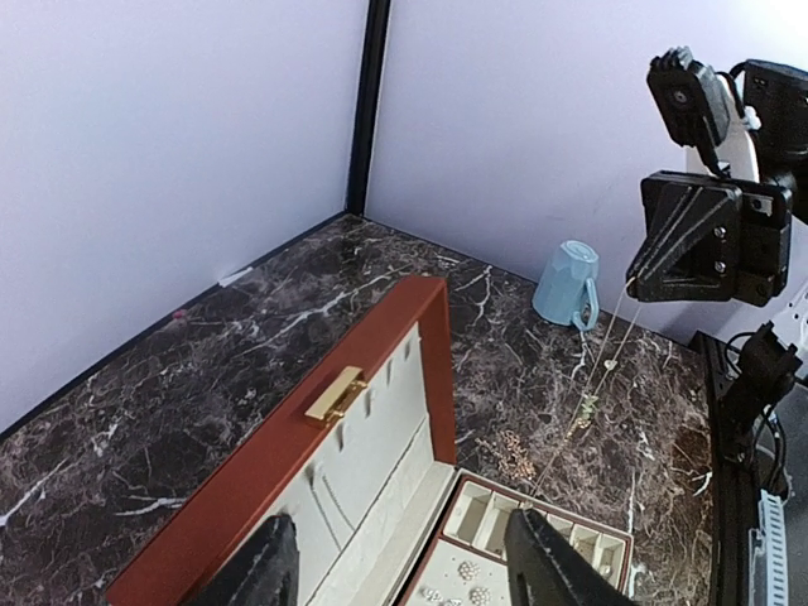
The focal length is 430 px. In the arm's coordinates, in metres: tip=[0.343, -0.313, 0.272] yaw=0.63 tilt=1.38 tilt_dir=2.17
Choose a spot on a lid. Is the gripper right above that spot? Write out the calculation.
Lid: at (326, 429)
Spot straight below the gripper: below the picture
Error right in the picture: about -0.024 m
Error up in the picture: about 0.061 m
Picture right, in the arm's axes = (cos(yaw), sin(yaw)) = (cos(0.63), sin(0.63)) = (0.808, 0.589)
Picture up, in the arm's axes = (-sin(yaw), cos(yaw)) = (-0.589, 0.808)
Move = error right * picture right + error up * picture up = -0.024 * (0.808, 0.589) + 0.061 * (-0.589, 0.808) = (-0.055, 0.035) m
New position = tip + move = (0.343, -0.313) + (-0.055, 0.035) = (0.288, -0.278) m
Distance to move = sqrt((-0.055)^2 + 0.035^2) = 0.065 m
Lined up (within 0.02 m)? 0.065 >= 0.02, so no
